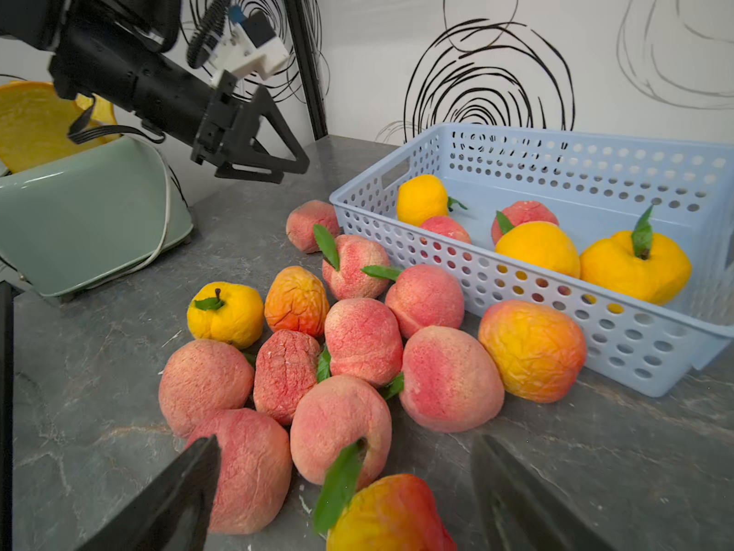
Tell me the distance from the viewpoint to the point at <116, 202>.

approx. 402 millimeters

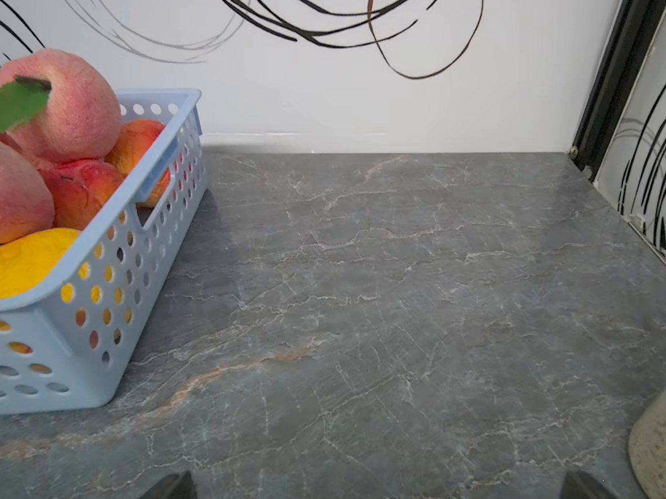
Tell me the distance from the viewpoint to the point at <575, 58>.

approx. 420 millimeters

